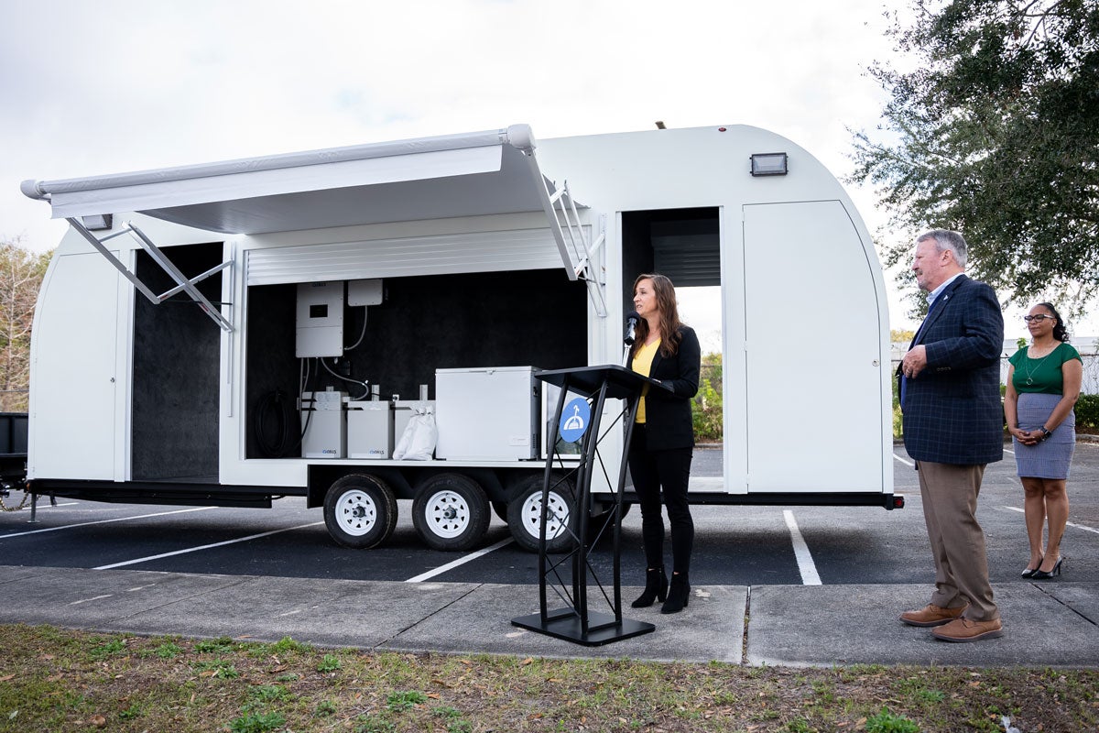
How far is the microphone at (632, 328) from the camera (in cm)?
442.2
